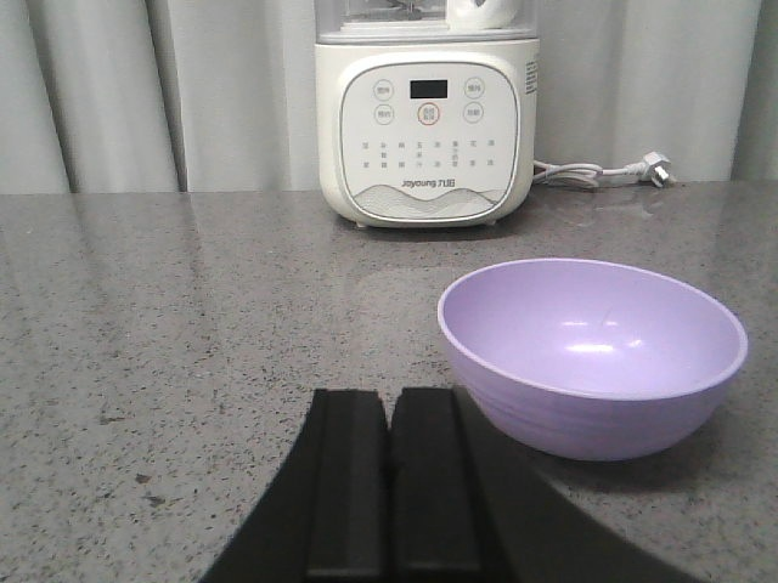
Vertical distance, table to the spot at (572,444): 27 mm
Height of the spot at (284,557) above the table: 137 mm
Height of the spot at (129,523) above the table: 0 mm
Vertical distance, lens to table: 193 mm
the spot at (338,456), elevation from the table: 133 mm
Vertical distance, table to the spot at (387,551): 135 mm
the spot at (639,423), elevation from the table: 44 mm
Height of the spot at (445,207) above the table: 34 mm
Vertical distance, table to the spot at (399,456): 132 mm
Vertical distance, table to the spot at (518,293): 44 mm
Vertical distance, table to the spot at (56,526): 0 mm
